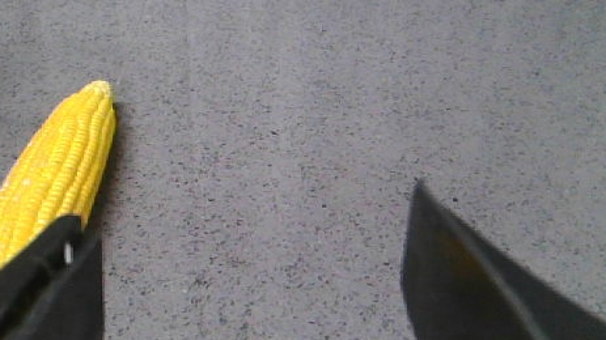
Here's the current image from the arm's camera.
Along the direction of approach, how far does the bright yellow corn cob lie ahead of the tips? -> 21.0 cm.
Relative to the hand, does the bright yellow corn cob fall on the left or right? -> Left.
